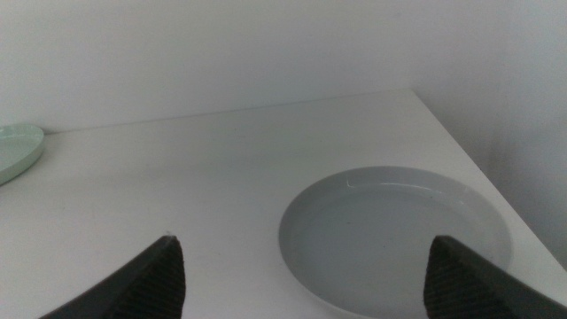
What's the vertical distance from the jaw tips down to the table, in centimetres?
The drop is 16.1 cm.

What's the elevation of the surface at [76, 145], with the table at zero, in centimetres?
It's 0.0 cm up.

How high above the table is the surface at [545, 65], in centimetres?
Its height is 5.8 cm.

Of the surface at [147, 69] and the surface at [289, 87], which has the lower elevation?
The surface at [289, 87] is lower.

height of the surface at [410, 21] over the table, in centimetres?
It's 10.7 cm up.

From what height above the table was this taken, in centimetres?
The camera is at 24.9 cm.

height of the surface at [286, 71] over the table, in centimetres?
Its height is 5.6 cm.

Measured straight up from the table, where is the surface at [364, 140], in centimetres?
It's 0.0 cm up.

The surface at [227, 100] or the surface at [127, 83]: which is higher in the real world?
The surface at [127, 83] is higher.

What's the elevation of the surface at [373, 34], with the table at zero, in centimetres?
It's 9.5 cm up.

